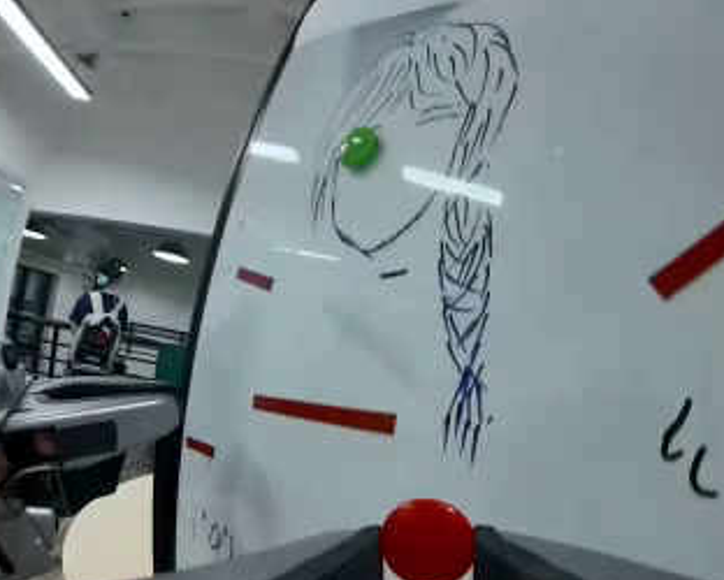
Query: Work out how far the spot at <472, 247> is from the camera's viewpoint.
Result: It's 15.7 cm away.
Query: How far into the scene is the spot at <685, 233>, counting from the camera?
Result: 9.5 cm or so.
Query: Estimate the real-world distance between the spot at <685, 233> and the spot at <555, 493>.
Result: They're about 10.8 cm apart.
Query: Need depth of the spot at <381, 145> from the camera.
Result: That's 22.5 cm.
